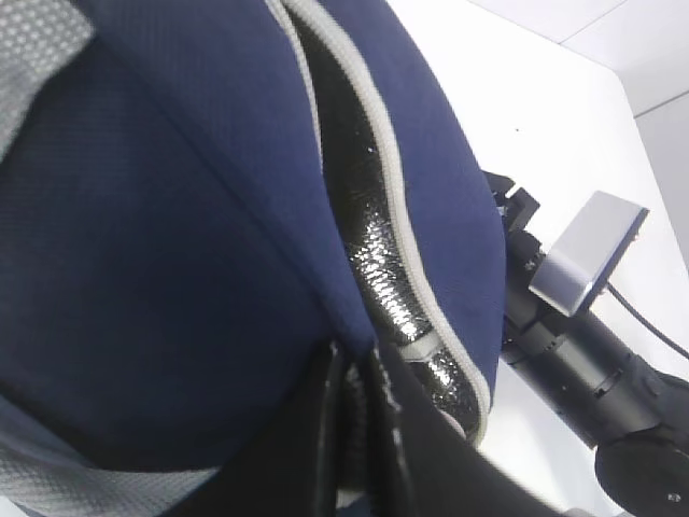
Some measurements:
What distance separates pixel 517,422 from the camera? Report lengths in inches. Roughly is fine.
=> 18
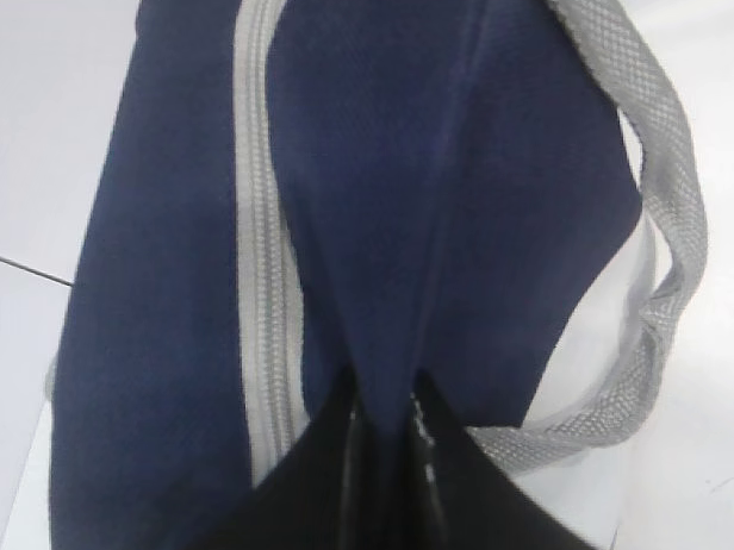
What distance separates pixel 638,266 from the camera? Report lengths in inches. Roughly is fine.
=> 11
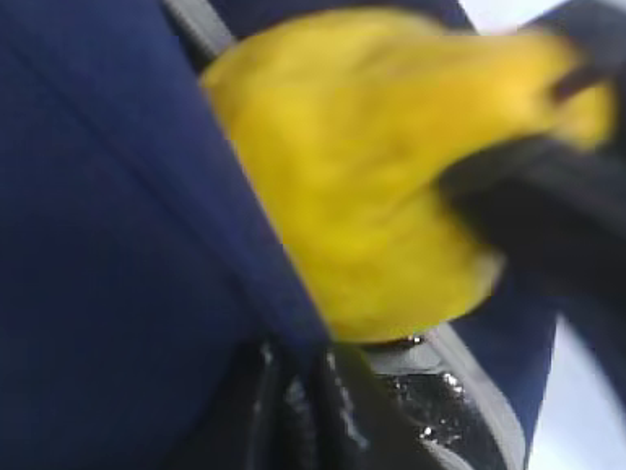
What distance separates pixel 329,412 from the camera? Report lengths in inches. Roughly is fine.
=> 4
